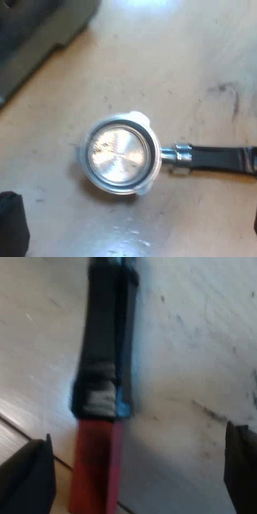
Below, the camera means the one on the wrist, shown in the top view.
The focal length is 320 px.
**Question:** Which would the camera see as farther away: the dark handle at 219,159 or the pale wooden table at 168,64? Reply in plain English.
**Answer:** It's the pale wooden table.

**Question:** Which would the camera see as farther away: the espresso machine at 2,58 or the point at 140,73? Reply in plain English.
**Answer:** It's the point at 140,73.

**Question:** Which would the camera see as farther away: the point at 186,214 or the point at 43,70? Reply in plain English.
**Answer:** It's the point at 43,70.

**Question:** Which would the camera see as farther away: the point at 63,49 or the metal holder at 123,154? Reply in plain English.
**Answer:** It's the point at 63,49.

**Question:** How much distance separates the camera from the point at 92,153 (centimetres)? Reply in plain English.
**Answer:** The camera is 26.0 centimetres from the point at 92,153.

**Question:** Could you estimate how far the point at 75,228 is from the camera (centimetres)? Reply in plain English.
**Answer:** 24.9 centimetres.

